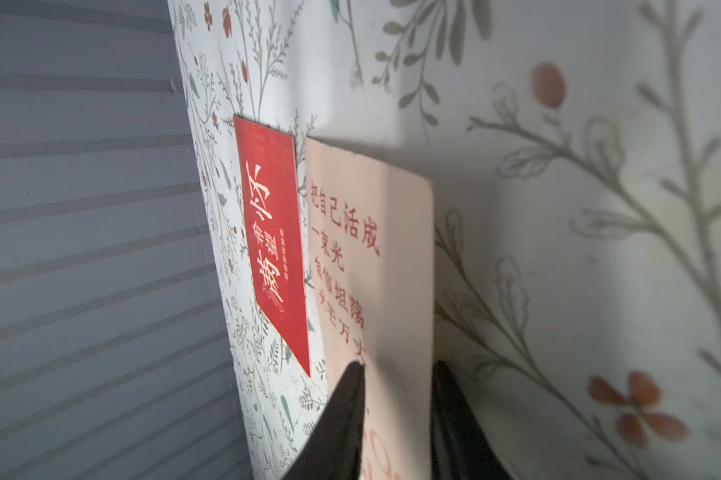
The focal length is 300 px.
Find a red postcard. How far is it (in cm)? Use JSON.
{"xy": [266, 146], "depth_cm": 16.3}
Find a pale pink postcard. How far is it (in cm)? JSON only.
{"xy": [370, 200], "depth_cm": 9.5}
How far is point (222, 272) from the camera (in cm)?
35.2
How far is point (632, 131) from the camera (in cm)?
4.8
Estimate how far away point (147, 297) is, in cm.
37.5
